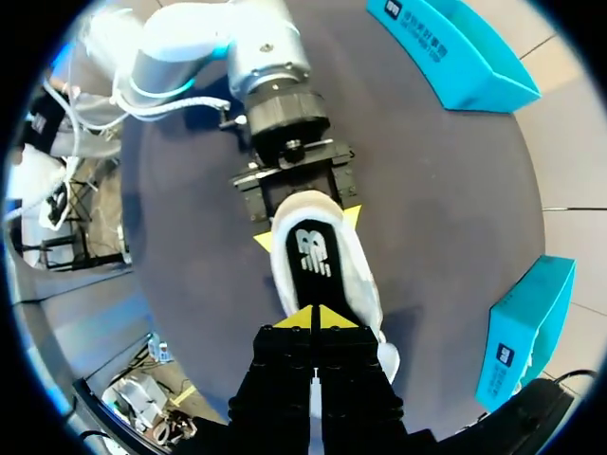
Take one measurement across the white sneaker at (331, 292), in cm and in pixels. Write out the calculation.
Real size ≈ 8.7 cm
Endpoints: (284, 308), (373, 278)
Apparent size = √((373 - 284)² + (308 - 278)²) = 94 px
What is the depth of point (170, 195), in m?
0.25
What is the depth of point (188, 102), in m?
0.17
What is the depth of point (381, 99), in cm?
25.6
